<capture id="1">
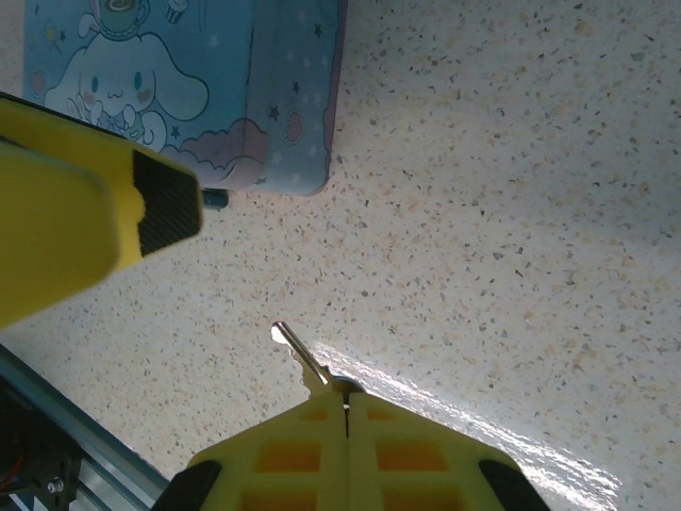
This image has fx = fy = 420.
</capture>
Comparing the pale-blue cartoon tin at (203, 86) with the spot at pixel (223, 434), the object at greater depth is the spot at pixel (223, 434).
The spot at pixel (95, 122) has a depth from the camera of 21.1 centimeters.
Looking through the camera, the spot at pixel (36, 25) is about 23.2 centimeters away.
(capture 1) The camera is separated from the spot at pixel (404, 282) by 21.4 centimeters.
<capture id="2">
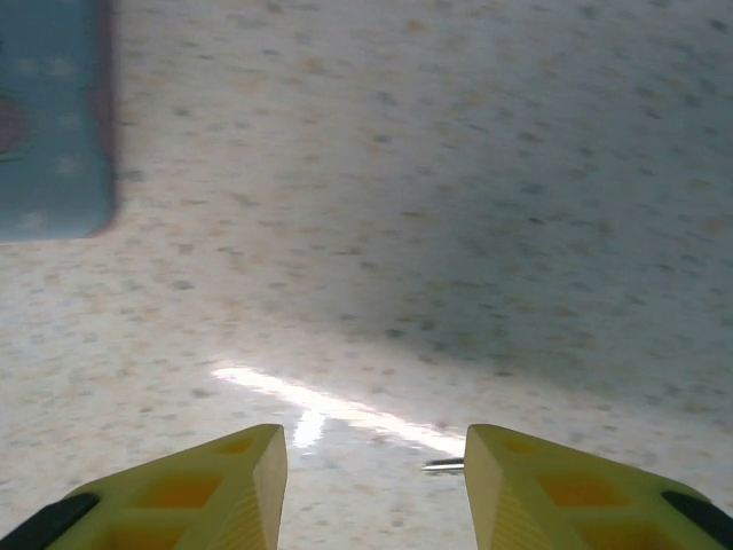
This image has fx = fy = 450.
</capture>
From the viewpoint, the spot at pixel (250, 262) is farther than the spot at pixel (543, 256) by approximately 2.1 centimeters.
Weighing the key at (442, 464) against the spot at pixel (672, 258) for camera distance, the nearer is the spot at pixel (672, 258).
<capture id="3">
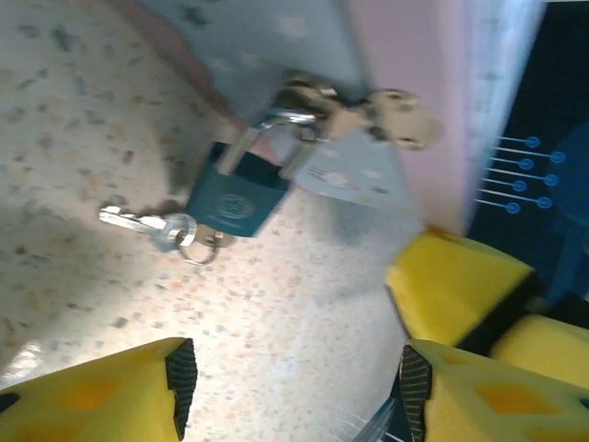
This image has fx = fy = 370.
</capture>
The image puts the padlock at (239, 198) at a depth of 10.8 centimeters.
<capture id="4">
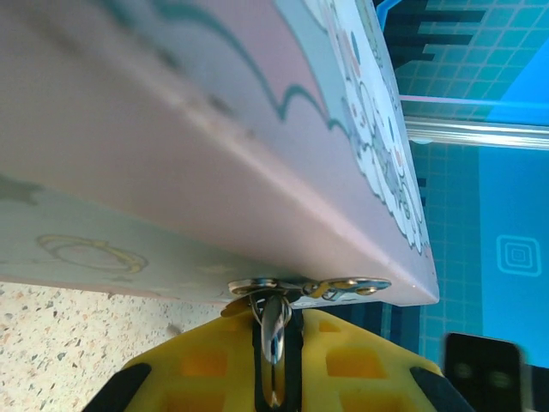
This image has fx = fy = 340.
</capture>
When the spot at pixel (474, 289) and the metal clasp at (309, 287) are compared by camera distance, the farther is the spot at pixel (474, 289).
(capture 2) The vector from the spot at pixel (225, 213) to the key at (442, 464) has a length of 10.0 centimeters.
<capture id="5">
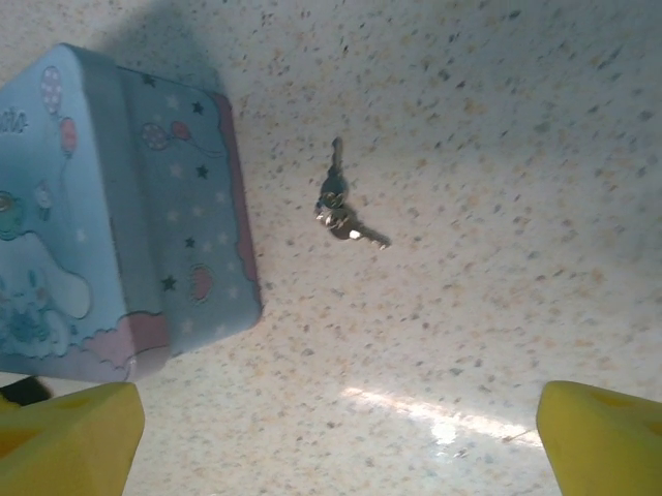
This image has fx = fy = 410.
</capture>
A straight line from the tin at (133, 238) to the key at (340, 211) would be 8.4 centimeters long.
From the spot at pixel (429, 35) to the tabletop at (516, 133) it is 5.0 centimeters.
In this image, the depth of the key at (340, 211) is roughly 17.9 centimeters.
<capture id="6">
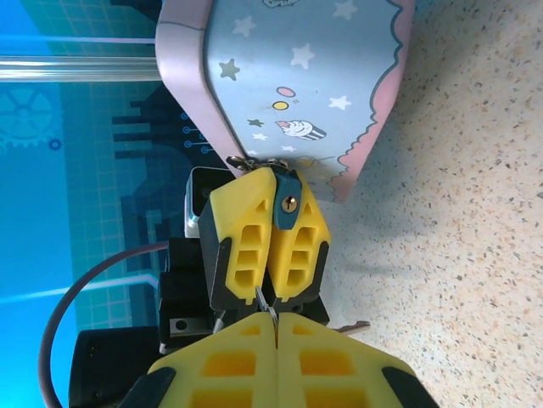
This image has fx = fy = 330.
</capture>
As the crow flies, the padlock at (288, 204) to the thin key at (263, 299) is 5.4 centimeters.
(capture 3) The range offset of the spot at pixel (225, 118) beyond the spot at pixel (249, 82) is 2.9 centimeters.
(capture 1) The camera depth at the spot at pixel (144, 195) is 9.5 centimeters.
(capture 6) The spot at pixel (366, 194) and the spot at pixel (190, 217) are 15.3 centimeters apart.
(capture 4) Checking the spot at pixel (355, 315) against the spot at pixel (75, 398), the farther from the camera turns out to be the spot at pixel (355, 315).
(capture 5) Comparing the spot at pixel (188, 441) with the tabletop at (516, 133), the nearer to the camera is the tabletop at (516, 133).
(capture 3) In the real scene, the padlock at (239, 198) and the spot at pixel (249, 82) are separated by 3.3 centimeters, point to point.
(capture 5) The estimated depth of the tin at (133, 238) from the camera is 15.0 centimeters.
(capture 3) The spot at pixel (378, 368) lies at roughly 45.3 centimeters from the camera.
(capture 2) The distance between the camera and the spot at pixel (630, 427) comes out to 11.8 centimeters.
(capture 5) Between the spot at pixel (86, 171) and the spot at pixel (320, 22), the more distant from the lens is the spot at pixel (320, 22).
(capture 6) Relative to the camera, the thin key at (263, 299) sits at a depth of 17.3 centimeters.
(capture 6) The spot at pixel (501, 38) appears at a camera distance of 15.9 centimeters.
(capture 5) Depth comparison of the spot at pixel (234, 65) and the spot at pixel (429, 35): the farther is the spot at pixel (234, 65).
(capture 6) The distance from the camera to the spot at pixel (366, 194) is 29.2 centimeters.
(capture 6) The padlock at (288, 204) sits 15.5 centimeters from the camera.
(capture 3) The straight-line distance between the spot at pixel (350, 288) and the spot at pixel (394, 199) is 15.3 centimeters.
